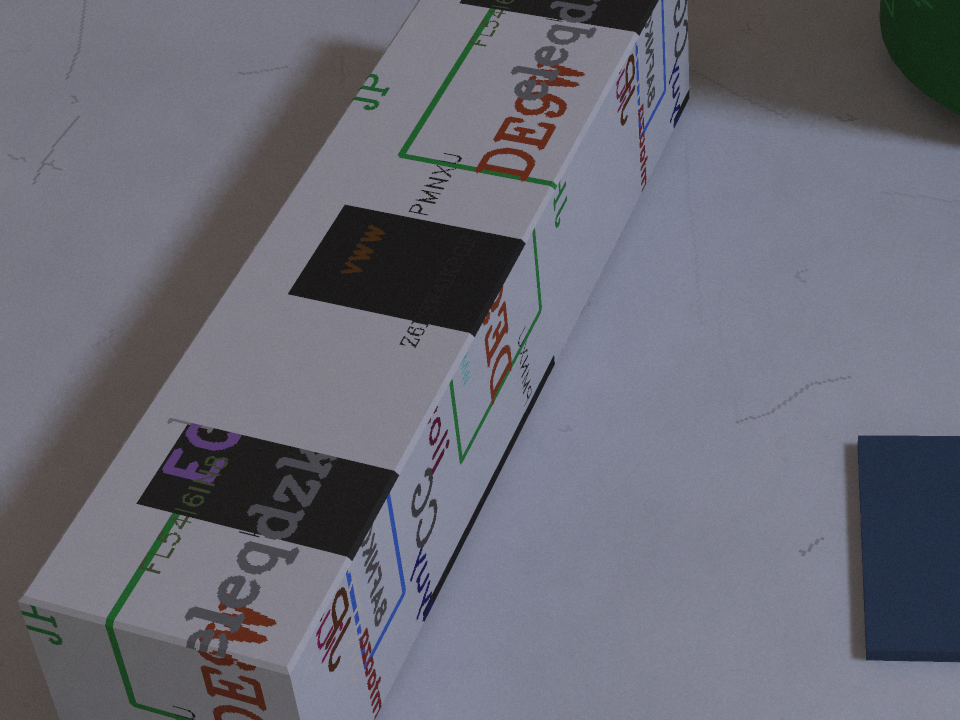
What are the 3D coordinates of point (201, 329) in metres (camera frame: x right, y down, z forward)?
(-0.048, -0.005, 0.387)

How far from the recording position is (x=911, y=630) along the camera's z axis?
374 millimetres

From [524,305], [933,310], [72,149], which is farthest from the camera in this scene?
[72,149]

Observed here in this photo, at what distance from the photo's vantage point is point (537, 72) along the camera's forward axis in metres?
0.430

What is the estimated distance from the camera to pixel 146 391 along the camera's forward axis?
43.4 cm

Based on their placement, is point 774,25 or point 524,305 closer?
point 524,305

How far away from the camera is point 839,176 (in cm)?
46.2

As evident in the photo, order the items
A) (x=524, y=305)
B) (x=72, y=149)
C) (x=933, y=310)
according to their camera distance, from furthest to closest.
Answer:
(x=72, y=149), (x=933, y=310), (x=524, y=305)

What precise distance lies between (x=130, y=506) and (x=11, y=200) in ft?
0.461

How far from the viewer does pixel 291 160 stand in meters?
0.480

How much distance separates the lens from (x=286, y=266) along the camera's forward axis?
1.300ft

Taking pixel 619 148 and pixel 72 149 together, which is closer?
pixel 619 148

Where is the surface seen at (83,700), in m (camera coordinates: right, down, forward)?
(-0.064, 0.055, 0.361)

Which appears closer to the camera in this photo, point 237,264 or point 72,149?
point 237,264

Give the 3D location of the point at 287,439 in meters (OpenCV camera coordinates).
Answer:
(-0.031, 0.013, 0.366)

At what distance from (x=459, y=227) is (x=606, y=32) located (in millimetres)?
62

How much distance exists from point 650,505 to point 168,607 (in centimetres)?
9.9

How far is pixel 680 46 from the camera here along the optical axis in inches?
18.40

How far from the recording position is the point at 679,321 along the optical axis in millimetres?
435

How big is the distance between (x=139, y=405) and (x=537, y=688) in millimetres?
104

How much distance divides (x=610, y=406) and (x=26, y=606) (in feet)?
0.404

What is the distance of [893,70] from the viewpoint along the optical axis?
485 millimetres

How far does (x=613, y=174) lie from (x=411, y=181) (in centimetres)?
4.9
